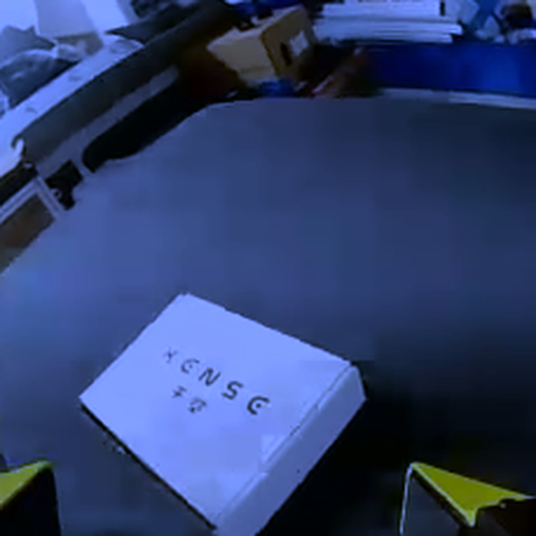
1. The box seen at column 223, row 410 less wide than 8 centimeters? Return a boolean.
False
